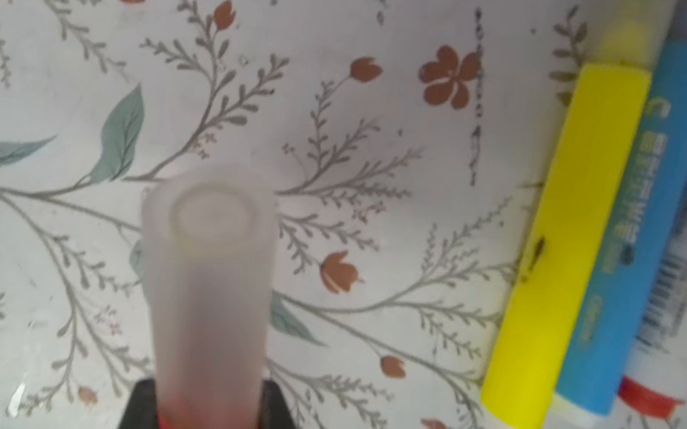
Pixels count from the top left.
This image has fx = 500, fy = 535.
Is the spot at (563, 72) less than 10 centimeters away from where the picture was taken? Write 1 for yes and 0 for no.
0

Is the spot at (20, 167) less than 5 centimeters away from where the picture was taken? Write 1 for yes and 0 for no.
0

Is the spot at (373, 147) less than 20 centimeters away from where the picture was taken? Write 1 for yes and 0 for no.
1

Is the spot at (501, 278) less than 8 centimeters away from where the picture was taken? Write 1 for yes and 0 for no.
0

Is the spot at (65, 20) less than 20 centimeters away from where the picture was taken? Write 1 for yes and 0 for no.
1

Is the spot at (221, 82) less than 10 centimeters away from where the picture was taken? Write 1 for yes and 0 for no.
0

